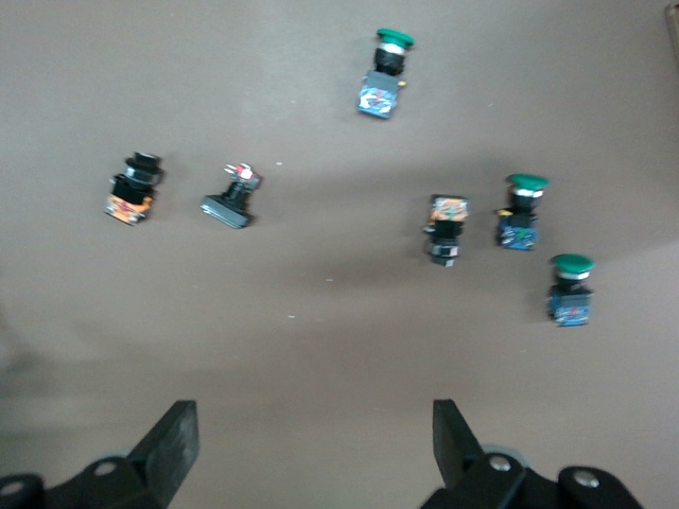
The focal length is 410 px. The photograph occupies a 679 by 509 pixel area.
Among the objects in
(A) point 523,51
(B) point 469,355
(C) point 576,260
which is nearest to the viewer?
(A) point 523,51

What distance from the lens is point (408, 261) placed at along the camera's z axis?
47.4cm

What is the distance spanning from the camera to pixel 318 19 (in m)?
0.403

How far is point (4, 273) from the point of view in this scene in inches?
19.45

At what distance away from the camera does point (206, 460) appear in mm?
568

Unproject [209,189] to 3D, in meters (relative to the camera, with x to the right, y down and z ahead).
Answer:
(-0.148, -0.074, 0.456)

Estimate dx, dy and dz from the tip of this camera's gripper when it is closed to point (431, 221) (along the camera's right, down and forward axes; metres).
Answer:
(0.108, -0.098, 0.287)

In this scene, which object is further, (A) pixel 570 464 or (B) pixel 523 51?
(A) pixel 570 464

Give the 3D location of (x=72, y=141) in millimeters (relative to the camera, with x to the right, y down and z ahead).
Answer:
(-295, -126, 445)

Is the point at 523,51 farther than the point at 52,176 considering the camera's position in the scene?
No

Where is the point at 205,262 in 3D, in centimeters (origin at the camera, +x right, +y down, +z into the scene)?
(-16.1, 0.7, 48.2)

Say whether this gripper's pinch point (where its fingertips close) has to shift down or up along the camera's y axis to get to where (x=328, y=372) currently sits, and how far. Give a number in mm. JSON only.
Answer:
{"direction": "down", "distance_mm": 88}

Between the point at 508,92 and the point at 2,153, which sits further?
the point at 2,153

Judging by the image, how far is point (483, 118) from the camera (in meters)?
0.425

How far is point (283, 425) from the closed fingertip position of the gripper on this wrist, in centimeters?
42.4

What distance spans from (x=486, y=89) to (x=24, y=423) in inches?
28.47

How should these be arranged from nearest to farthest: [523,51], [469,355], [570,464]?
[523,51], [469,355], [570,464]

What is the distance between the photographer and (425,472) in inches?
22.15

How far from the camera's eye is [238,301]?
1.627 ft

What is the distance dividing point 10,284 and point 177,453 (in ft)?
1.672

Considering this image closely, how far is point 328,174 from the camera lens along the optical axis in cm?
44.8

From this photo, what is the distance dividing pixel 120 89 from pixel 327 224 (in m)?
0.260

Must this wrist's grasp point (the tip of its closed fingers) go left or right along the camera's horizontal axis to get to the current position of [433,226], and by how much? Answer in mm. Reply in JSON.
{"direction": "right", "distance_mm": 110}

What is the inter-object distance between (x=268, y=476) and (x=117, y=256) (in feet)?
1.188

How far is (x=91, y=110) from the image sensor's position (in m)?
0.435

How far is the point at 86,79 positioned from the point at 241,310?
11.78 inches

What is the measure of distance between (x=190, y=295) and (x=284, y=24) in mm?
318
